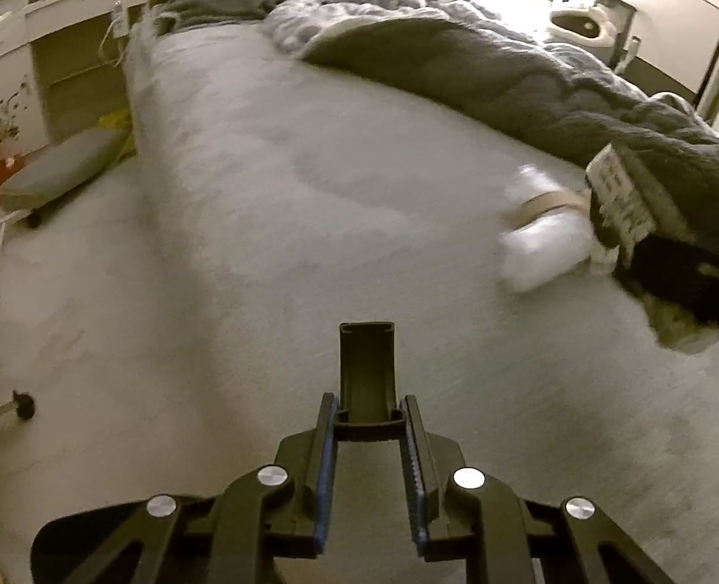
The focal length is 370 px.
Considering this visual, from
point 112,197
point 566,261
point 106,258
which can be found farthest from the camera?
point 112,197

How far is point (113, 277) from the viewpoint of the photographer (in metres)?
0.698

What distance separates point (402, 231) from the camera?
0.701ft

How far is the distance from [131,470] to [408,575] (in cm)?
54.3

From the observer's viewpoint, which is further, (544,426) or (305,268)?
(305,268)

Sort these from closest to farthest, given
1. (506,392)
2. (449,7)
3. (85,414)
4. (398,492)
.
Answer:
(398,492) → (506,392) → (85,414) → (449,7)

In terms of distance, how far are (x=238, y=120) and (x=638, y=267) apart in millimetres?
335

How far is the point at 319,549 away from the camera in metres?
0.062

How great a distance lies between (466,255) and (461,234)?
0.019 meters

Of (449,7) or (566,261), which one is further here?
(449,7)

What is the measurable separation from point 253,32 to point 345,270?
72.0 cm

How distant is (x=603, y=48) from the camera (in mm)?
1221

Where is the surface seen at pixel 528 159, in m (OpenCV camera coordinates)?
(0.160, -0.129, 0.314)

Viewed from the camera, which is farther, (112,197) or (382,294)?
(112,197)

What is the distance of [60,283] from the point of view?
0.669m

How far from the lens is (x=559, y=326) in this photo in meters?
0.176

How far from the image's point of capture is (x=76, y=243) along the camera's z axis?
754 millimetres

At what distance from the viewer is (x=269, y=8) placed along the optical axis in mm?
773

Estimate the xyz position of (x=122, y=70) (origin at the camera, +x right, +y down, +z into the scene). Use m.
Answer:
(-0.940, -0.889, 1.055)

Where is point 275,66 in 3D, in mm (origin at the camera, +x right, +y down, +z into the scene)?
(-115, -307, 429)

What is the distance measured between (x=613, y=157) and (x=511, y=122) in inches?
11.01

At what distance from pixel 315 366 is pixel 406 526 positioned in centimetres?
7.8

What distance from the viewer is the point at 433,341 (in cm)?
16.5
